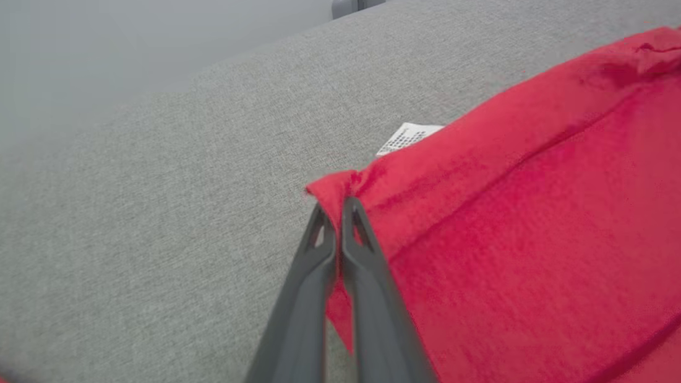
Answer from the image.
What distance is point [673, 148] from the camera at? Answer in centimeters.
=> 16.0
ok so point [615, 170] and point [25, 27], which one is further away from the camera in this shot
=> point [25, 27]
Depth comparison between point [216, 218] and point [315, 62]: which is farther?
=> point [315, 62]
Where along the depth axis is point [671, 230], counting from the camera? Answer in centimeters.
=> 14.0
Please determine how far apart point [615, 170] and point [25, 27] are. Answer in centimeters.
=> 64.4
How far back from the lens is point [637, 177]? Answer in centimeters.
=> 15.5
